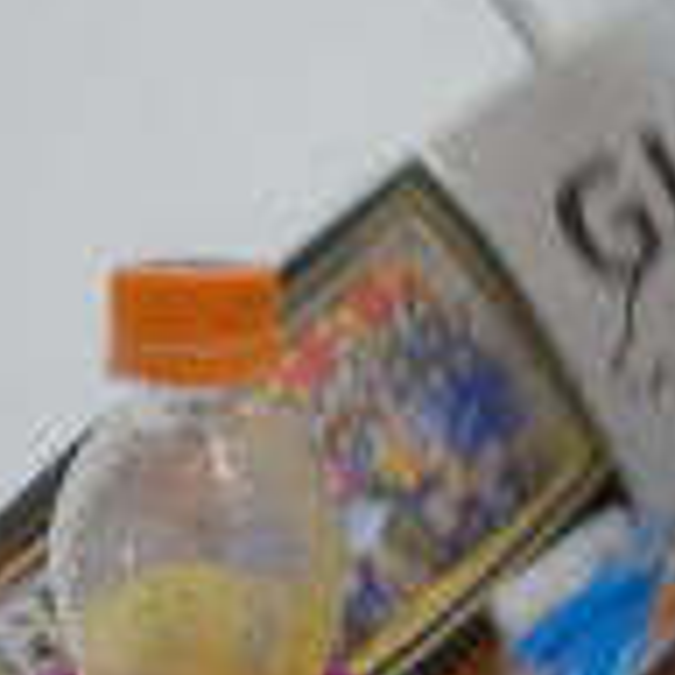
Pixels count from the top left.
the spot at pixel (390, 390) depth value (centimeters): 51
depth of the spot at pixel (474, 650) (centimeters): 48
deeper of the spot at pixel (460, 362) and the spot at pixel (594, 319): spot at pixel (460, 362)
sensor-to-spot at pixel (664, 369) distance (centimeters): 38
